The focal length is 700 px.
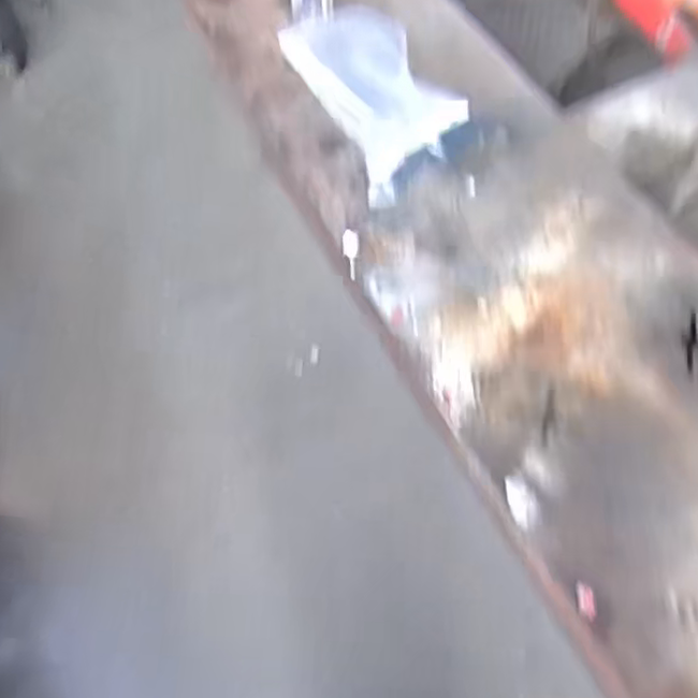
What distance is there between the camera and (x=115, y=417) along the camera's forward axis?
1660 mm

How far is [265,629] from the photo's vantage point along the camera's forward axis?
141.6 centimetres

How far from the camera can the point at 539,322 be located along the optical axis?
1.072m

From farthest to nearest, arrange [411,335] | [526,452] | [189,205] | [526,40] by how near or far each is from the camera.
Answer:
[526,40], [189,205], [411,335], [526,452]

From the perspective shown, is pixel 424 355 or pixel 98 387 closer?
pixel 424 355

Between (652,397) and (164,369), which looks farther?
(164,369)

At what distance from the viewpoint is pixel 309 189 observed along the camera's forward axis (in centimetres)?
123.3

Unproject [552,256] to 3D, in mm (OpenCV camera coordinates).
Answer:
(332, -152, 1140)

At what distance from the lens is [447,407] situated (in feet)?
3.341

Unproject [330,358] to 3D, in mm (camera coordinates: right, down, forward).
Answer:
(-46, 22, 1709)

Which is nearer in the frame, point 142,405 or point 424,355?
point 424,355

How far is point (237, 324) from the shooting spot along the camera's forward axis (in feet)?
5.616

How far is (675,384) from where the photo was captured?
3.270 ft

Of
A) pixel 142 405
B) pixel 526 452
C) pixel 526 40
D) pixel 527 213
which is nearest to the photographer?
pixel 526 452

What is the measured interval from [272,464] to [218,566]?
24.4 centimetres

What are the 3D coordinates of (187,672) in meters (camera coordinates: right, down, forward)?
(-0.331, 0.664, 1.445)

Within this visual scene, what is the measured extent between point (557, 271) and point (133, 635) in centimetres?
114.9

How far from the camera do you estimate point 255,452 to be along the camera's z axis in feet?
5.036

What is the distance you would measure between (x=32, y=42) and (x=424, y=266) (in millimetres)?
2046

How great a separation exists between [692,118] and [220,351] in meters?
1.108

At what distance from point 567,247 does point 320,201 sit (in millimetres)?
423

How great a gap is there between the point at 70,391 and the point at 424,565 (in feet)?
3.068

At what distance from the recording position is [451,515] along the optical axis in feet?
4.749
